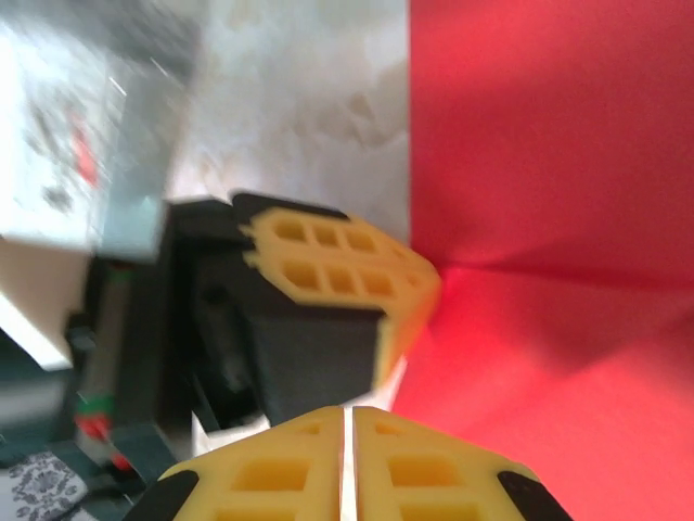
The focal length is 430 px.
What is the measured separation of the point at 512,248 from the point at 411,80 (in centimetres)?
6.5

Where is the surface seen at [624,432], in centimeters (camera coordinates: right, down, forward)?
(7.2, 4.4, 11.0)

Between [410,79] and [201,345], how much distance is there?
0.107 meters

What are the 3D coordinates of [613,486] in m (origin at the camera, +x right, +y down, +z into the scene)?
(0.072, 0.060, 0.114)

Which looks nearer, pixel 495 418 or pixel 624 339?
pixel 624 339

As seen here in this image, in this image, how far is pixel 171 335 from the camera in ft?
0.317

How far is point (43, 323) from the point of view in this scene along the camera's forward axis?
0.085 metres

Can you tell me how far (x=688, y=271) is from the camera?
96 mm

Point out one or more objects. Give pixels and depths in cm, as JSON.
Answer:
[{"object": "paper", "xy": [553, 163], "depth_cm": 11.4}]

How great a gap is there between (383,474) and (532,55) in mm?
111

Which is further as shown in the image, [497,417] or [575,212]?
[497,417]

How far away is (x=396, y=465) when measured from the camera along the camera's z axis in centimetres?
6.9

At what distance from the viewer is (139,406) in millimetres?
78

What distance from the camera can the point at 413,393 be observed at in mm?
157

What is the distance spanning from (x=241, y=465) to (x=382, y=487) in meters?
0.023

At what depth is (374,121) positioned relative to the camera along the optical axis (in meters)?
0.157

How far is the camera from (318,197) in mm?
185

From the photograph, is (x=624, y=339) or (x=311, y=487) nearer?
(x=311, y=487)
